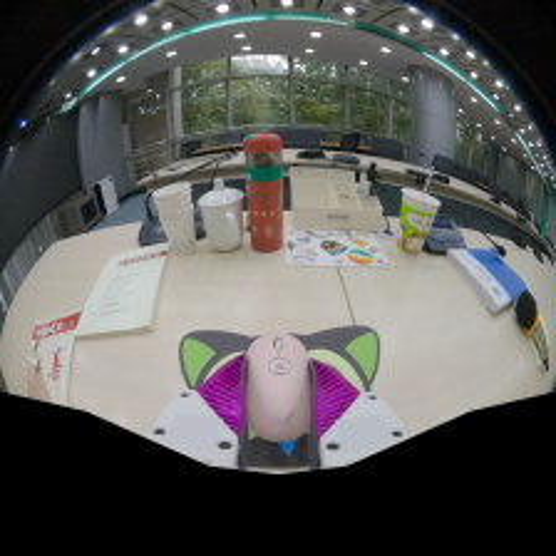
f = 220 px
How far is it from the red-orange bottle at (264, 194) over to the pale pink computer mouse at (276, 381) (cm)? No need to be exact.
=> Approximately 30 cm.
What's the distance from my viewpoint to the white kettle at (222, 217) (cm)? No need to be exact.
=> Approximately 37 cm.
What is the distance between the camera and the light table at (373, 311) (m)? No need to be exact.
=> Approximately 0.30 m.
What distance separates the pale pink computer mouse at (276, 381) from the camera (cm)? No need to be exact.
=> Approximately 13 cm.
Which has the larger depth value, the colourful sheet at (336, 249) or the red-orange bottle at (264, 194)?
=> The colourful sheet.
